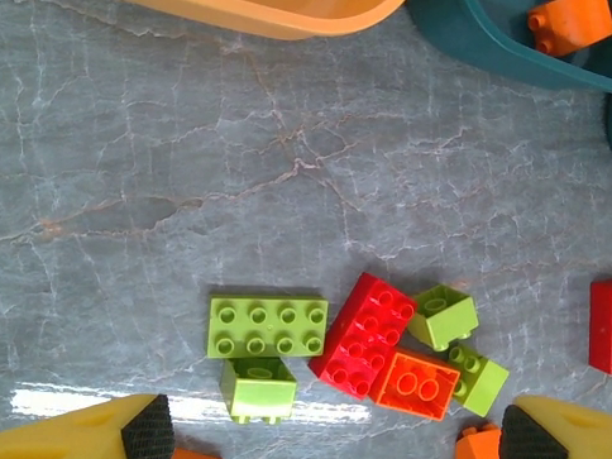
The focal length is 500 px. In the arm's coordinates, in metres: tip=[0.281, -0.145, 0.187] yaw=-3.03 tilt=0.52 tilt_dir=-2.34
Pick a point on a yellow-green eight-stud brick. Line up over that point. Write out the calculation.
Yellow-green eight-stud brick: pixel (267, 326)
Where the gripper would land: (200, 263)
Gap right in the image: about 0.031 m
Gap up in the image: about -0.035 m
Image right, in the arm's axes = (cos(yaw), sin(yaw)) = (cos(-3.03), sin(-3.03)) = (-0.994, -0.111)
Image up, in the arm's axes = (-sin(yaw), cos(yaw)) = (0.111, -0.994)
Move = gap right * image right + gap up * image up = 0.031 * (-0.994, -0.111) + (-0.035) * (0.111, -0.994) = (-0.035, 0.031) m
Target = tip + move = (0.281, -0.145) + (-0.035, 0.031) = (0.246, -0.114) m
Length of the move = sqrt((-0.035)^2 + 0.031^2) = 0.047 m
Lined up before moving (within 0.02 m)? 0.047 >= 0.02, so no
